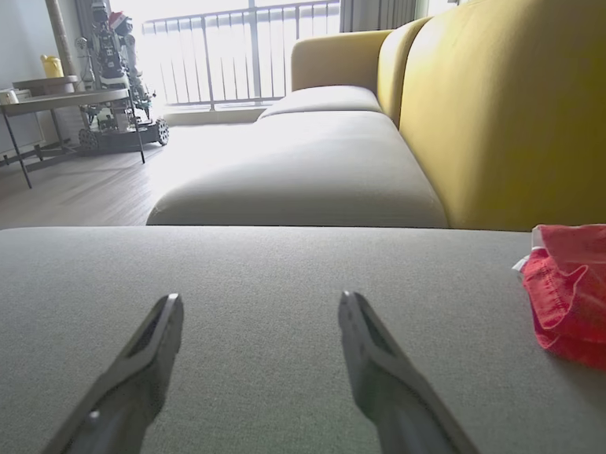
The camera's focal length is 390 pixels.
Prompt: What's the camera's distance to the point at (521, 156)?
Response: 59.0 centimeters

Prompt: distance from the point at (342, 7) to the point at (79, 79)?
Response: 218.9 centimeters

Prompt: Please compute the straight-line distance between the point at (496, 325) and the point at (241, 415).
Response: 20.2 centimeters

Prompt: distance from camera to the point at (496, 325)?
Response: 31.2 centimeters

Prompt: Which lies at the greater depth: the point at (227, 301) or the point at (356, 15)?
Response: the point at (356, 15)

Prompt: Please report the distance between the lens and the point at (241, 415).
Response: 23.8 centimeters

